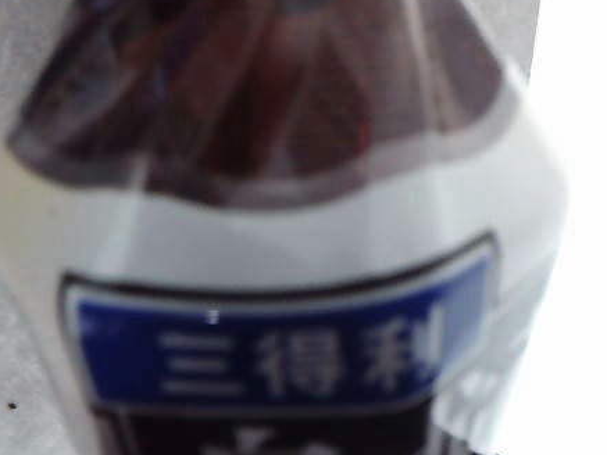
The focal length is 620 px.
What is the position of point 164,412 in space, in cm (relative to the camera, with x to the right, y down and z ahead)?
(-1.5, 2.0, 6.6)

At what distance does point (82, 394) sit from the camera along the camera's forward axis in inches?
2.41

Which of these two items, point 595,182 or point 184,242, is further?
point 595,182

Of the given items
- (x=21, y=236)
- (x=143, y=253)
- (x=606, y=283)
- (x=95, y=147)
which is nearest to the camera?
(x=143, y=253)

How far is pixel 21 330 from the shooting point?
0.261m

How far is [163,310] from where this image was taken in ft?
0.205

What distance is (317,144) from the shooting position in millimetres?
232

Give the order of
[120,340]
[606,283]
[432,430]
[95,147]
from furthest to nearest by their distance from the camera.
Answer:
1. [606,283]
2. [95,147]
3. [432,430]
4. [120,340]

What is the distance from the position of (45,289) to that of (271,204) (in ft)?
0.351

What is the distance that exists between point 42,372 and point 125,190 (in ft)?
0.439

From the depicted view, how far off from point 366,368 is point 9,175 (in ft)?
0.632

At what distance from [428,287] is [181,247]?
0.158 metres

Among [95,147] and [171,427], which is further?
[95,147]

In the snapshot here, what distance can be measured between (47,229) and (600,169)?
0.541 metres

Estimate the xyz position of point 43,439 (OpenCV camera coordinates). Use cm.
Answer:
(-12.3, 10.1, 29.2)

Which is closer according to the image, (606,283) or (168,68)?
(168,68)

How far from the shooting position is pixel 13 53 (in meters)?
0.220

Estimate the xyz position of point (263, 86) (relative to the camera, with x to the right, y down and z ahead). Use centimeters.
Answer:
(-1.3, -4.7, 21.1)

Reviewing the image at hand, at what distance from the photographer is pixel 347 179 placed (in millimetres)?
254

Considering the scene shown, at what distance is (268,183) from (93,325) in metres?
0.130

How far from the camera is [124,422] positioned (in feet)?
0.202

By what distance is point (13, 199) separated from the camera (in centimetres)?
22.1

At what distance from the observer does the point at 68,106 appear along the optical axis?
0.217 meters
